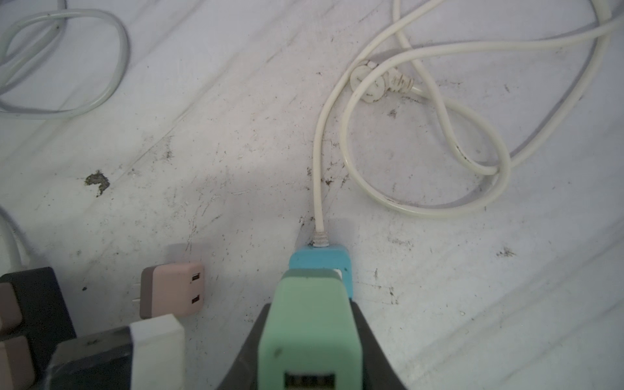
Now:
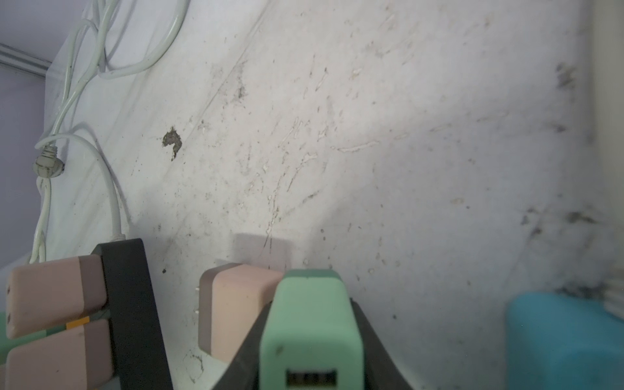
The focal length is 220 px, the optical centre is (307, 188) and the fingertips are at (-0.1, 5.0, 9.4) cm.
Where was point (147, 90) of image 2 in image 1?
[64, 136]
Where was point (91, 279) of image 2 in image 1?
[5, 303]
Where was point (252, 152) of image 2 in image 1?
[177, 193]
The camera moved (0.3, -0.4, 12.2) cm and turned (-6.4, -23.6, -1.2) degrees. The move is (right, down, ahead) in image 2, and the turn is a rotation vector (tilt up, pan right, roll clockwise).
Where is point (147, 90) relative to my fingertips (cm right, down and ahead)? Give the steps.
Match in image 1: (64, 136)
Lens distortion: small
With the camera's turn undone = (64, 136) rotated by (6.4, 23.6, 1.2) degrees = (205, 124)
Disparity in x = 205 − 147 = 58 px
Pixels from centre = 205 − 307 = -102 px
Depth = (focal length × move right − pixels from centre × move ahead) / disparity = (220 × 0.3 − (-102) × 12.2) / 58 = (66 − (-1244.4)) / 58 = 1310.4 / 58 = 22.6 cm
Right of the camera ≈ -16.5 cm
Down from the camera ≈ -9.5 cm
Offset = (right, down, depth) − fingertips = (-16.5, -9.5, 22.6) − (-0.1, 5.0, 9.4) = (-16.4, -14.5, 13.2) cm
Between the fingers? no
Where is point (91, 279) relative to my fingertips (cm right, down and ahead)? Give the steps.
Match in image 1: (5, 303)
Lens distortion: small
With the camera's turn undone = (5, 303) rotated by (6.4, 23.6, 1.2) degrees = (183, 240)
Disparity in x = 183 − 91 = 92 px
Pixels from centre = 183 − 307 = -124 px
Depth = (focal length × move right − pixels from centre × move ahead) / disparity = (220 × 0.3 − (-124) × 12.2) / 92 = (66 − (-1512.8)) / 92 = 1578.8 / 92 = 17.2 cm
Right of the camera ≈ -16.9 cm
Down from the camera ≈ 6.7 cm
Offset = (right, down, depth) − fingertips = (-16.9, 6.7, 17.2) − (-0.1, 5.0, 9.4) = (-16.8, 1.7, 7.8) cm
Between the fingers? no
